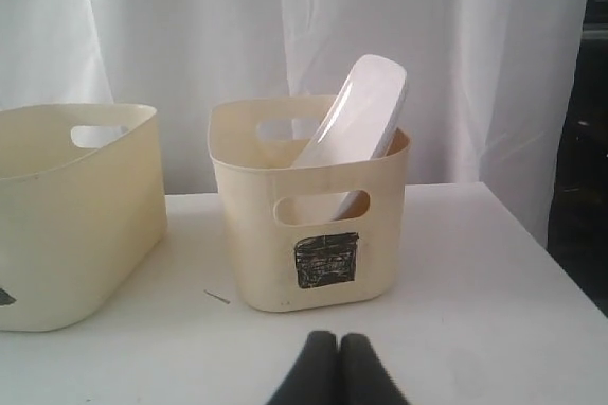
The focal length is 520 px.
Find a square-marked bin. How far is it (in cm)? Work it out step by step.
Pixel: (290, 265)
Opposite edges: (223, 209), (403, 194)
Size in pixels = √((403 − 223)² + (209 − 194)²) = 181 px
Physical size ≈ 15.0 cm
Distance = focal length × physical size ÷ size in pixels = 520 × 15.0 ÷ 181 = 43.1 cm
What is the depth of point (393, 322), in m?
0.45
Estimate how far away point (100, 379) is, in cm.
40.0
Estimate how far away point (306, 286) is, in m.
0.46
